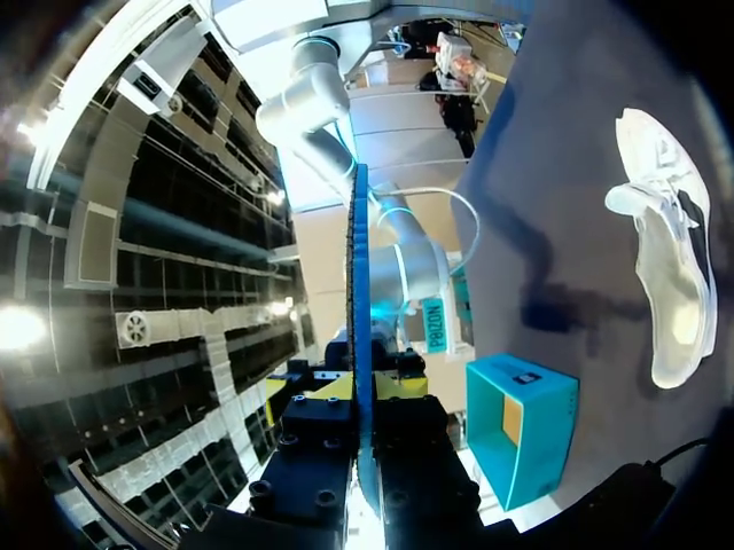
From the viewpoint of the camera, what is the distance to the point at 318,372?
0.223m

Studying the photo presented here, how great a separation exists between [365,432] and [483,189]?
0.769 metres

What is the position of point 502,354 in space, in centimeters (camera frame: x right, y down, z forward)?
(42.5, 22.8, 63.6)

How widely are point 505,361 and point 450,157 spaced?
2228 mm

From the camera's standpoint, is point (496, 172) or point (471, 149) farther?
point (471, 149)

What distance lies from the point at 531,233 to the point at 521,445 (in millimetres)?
441

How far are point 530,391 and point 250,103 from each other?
7.437 meters

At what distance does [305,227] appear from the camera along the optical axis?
2.226 metres

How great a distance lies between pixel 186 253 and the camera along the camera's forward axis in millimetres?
3597

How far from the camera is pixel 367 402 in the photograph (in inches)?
3.27

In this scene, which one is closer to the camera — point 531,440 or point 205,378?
point 531,440

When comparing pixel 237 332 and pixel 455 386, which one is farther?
pixel 237 332

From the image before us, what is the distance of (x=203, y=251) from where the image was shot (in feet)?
13.125

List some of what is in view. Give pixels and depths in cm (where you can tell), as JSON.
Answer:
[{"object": "insole", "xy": [361, 288], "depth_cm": 9.2}, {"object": "shoe", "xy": [665, 264]}]

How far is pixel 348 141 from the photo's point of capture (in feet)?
5.572

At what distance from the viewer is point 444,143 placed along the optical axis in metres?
2.148

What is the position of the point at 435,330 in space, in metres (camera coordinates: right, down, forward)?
(0.523, 0.370, 1.724)

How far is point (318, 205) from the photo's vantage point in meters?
2.112
